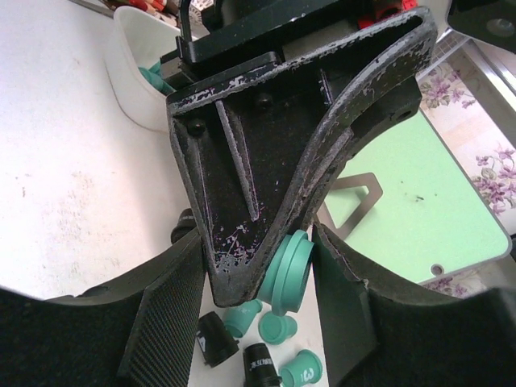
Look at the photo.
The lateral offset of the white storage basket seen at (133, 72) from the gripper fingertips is 134 millimeters left.
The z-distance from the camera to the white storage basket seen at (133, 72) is 345 millimeters.
